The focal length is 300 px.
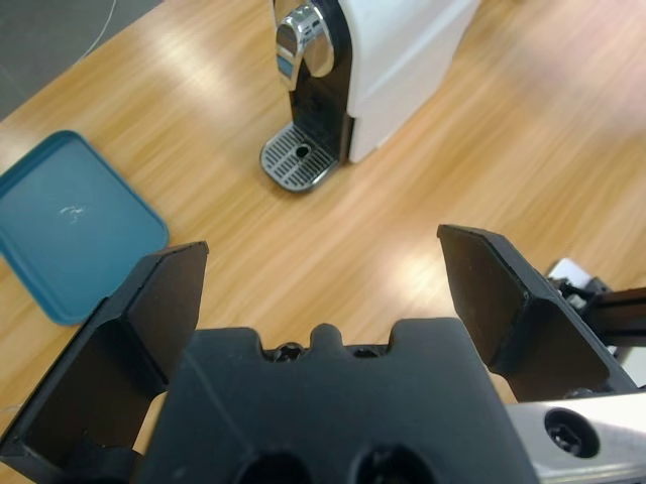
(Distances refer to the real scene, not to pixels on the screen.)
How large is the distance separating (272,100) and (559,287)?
438 mm

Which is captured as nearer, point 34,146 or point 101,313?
point 101,313

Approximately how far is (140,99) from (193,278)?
0.447m

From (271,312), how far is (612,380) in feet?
1.076

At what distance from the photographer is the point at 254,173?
0.399 metres

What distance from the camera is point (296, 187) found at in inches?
14.57

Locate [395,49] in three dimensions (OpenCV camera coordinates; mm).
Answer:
(58, -186, 263)

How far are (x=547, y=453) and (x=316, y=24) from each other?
0.923 ft

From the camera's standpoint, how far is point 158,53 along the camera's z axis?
439mm

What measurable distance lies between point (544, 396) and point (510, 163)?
1.367 feet

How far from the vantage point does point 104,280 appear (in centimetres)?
36.4

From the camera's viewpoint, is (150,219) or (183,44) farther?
(183,44)

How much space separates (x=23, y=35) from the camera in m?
1.419

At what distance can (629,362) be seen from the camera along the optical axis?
35.3cm

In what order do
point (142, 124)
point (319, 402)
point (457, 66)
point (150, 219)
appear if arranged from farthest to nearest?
point (457, 66) → point (142, 124) → point (150, 219) → point (319, 402)

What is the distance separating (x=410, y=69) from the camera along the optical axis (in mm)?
306

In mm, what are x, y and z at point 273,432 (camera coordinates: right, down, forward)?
(-8, 25, 43)

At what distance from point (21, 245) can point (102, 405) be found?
1.492 feet

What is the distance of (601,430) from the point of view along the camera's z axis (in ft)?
0.154

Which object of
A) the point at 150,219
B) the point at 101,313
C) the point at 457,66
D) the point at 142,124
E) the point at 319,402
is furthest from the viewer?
the point at 457,66

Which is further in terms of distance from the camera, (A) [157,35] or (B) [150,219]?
(A) [157,35]

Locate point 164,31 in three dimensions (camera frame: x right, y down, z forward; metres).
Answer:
(-0.251, -0.349, 0.448)

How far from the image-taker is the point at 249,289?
0.365 metres
